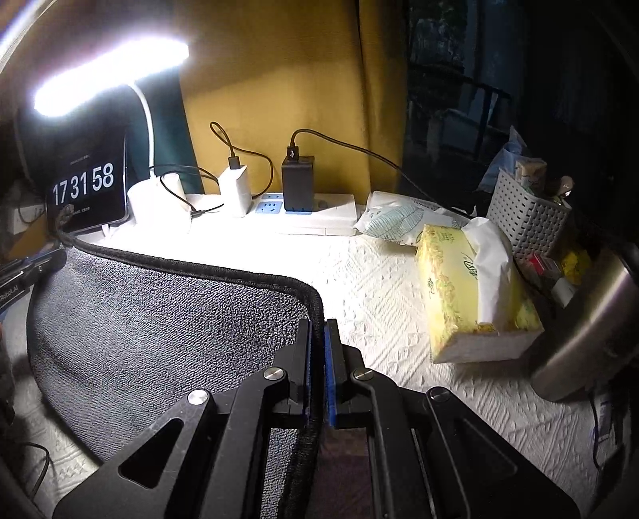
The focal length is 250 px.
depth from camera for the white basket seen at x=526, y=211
21.5 cm.

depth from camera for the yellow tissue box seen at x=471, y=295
15.3 cm.

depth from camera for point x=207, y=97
27.1 cm.

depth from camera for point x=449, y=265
18.0 cm.

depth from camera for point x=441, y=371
18.4 cm.

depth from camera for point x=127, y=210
34.3 cm.

